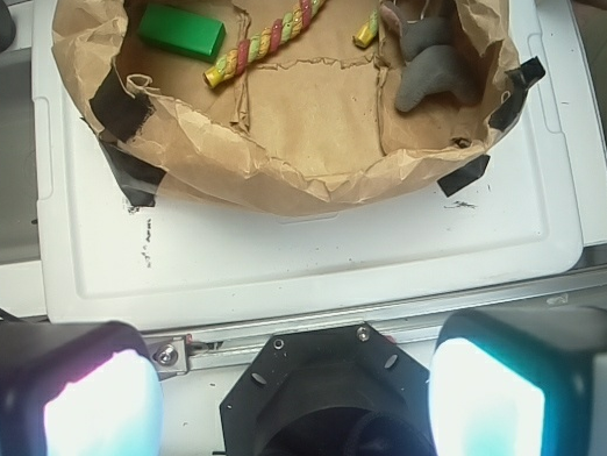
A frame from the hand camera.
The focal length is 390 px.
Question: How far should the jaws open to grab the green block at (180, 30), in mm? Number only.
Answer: 33

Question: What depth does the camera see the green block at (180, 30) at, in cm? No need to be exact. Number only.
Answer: 28

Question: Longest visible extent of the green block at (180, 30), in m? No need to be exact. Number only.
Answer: 0.06

